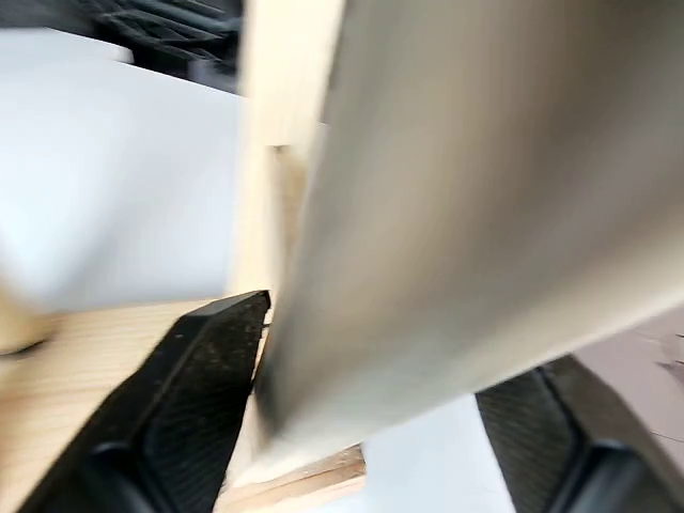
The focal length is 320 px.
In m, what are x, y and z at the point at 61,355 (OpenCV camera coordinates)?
(-0.189, 0.051, 0.211)

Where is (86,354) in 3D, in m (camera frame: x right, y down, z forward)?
(-0.176, 0.051, 0.214)

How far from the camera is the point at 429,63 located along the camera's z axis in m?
0.038

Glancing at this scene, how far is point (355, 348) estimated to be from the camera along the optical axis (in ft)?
0.194

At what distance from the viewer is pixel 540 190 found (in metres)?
0.039

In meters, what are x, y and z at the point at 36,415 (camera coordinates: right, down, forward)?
(-0.182, 0.080, 0.185)

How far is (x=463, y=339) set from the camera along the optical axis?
5.5cm

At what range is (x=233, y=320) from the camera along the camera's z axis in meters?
0.076

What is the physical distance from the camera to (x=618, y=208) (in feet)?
0.131

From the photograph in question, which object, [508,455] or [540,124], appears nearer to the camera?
[540,124]

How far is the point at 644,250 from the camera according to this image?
43 millimetres

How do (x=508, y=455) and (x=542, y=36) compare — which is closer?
(x=542, y=36)

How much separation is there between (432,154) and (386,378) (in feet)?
0.144

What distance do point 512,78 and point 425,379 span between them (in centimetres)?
5.2

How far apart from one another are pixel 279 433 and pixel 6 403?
21.2 centimetres

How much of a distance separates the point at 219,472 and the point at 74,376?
0.201 m

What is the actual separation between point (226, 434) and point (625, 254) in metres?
0.078

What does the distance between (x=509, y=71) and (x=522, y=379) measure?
5.4 centimetres

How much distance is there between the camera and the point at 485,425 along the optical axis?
3.19 inches

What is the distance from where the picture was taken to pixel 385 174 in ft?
0.141
